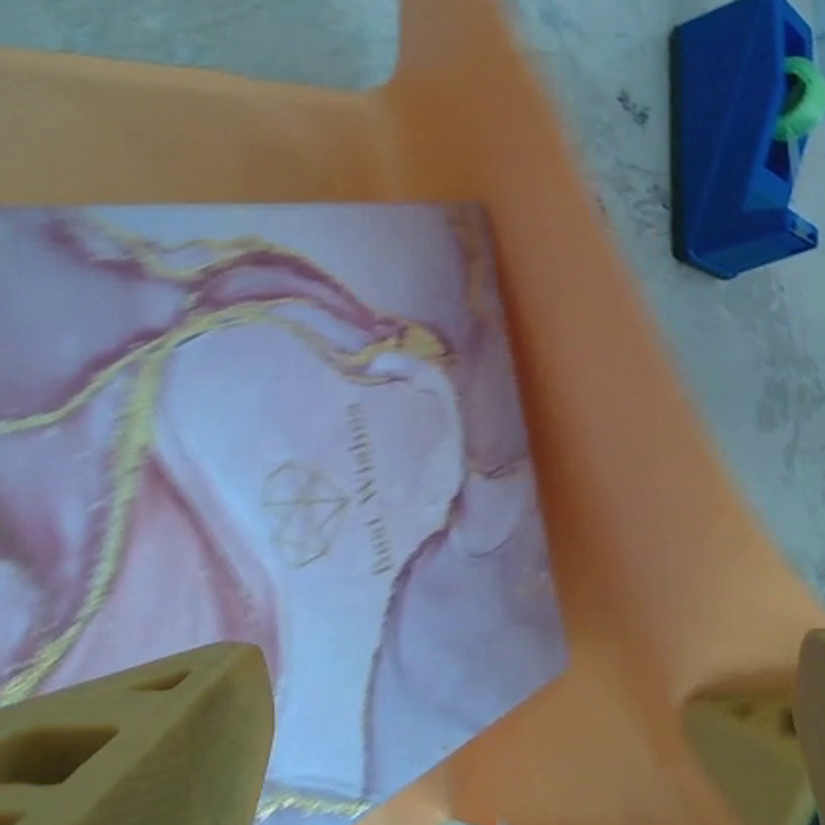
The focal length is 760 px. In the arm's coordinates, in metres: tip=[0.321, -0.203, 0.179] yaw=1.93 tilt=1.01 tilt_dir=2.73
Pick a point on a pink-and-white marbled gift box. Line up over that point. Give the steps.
Pink-and-white marbled gift box: at (234, 495)
Where the gripper would land: (185, 612)
Offset right in the image ≈ 0.008 m
Offset up in the image ≈ 0.024 m
Image right, in the arm's axes = (cos(yaw), sin(yaw)) = (cos(1.93), sin(1.93)) = (-0.352, 0.936)
Image up, in the arm's axes = (-sin(yaw), cos(yaw)) = (-0.936, -0.352)
Move = offset right · image right + offset up · image up = 0.008 · (-0.352, 0.936) + 0.024 · (-0.936, -0.352) = (-0.025, -0.001) m
Goal = tip + move = (0.321, -0.203) + (-0.025, -0.001) = (0.296, -0.204) m
Distance to move = √((-0.025)² + (-0.001)²) = 0.025 m
Lined up to begin with (within 0.02 m)? 0.025 ≥ 0.02, so no
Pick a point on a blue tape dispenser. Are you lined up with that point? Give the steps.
Blue tape dispenser: at (742, 131)
Where the gripper would land: (185, 612)
Offset right in the image ≈ 0.300 m
Offset up in the image ≈ 0.243 m
Image right, in the arm's axes = (cos(yaw), sin(yaw)) = (cos(1.93), sin(1.93)) = (-0.352, 0.936)
Image up, in the arm's axes = (-sin(yaw), cos(yaw)) = (-0.936, -0.352)
Move = offset right · image right + offset up · image up = 0.300 · (-0.352, 0.936) + 0.243 · (-0.936, -0.352) = (-0.333, 0.195) m
Goal = tip + move = (0.321, -0.203) + (-0.333, 0.195) = (-0.012, -0.008) m
Distance to move = √((-0.333)² + 0.195²) = 0.386 m
Lined up (within 0.02 m)? 0.386 ≥ 0.02, so no
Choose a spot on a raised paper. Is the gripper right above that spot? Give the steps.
Raised paper: at (576, 434)
Where the gripper would land: (185, 612)
Offset right in the image ≈ 0.102 m
Offset up in the image ≈ 0.046 m
Image right, in the arm's axes = (cos(yaw), sin(yaw)) = (cos(1.93), sin(1.93)) = (-0.352, 0.936)
Image up, in the arm's axes = (-sin(yaw), cos(yaw)) = (-0.936, -0.352)
Move = offset right · image right + offset up · image up = 0.102 · (-0.352, 0.936) + 0.046 · (-0.936, -0.352) = (-0.079, 0.079) m
Goal = tip + move = (0.321, -0.203) + (-0.079, 0.079) = (0.242, -0.124) m
Distance to move = √((-0.079)² + 0.079²) = 0.112 m
Lined up (within 0.02 m)? 0.112 ≥ 0.02, so no
